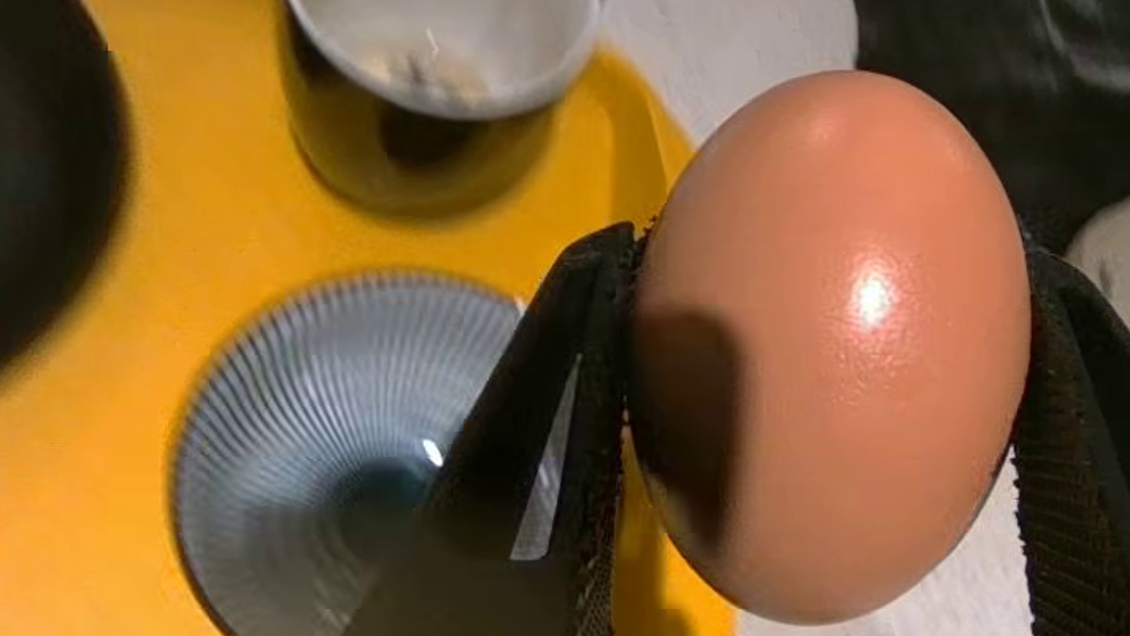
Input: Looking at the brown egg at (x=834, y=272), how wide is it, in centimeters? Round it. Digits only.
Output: 4
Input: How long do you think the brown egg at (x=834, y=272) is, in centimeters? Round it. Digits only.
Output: 6
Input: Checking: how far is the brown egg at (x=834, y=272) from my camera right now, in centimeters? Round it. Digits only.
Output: 10
